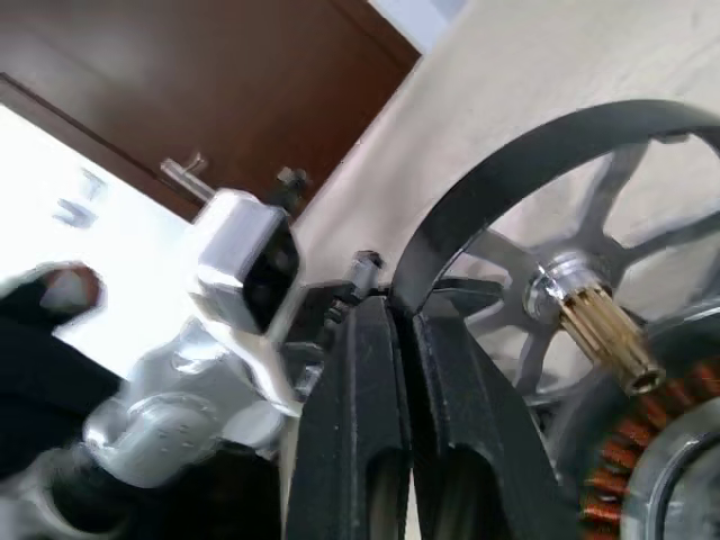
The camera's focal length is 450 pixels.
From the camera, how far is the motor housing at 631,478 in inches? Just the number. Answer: 4.8
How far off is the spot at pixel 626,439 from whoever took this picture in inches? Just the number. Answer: 4.7
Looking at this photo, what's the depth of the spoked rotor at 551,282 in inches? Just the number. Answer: 4.2
